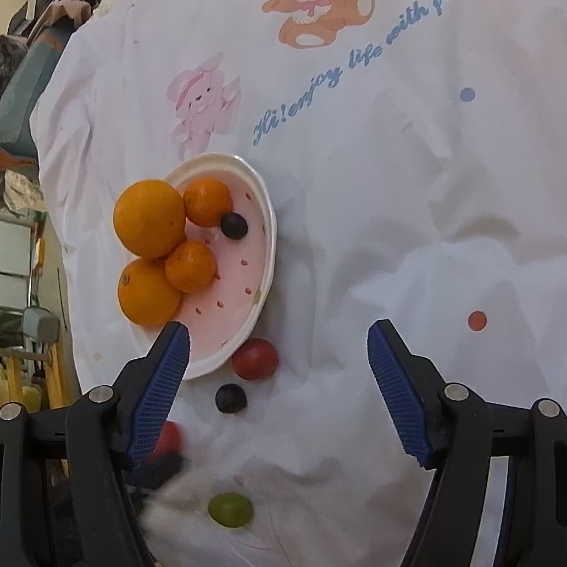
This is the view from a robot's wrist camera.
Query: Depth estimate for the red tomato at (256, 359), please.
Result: around 22.3 centimeters
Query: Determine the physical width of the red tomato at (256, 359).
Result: around 3.0 centimeters
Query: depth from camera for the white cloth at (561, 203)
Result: around 13.6 centimeters
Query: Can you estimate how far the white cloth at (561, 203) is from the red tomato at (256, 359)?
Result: around 21.6 centimeters
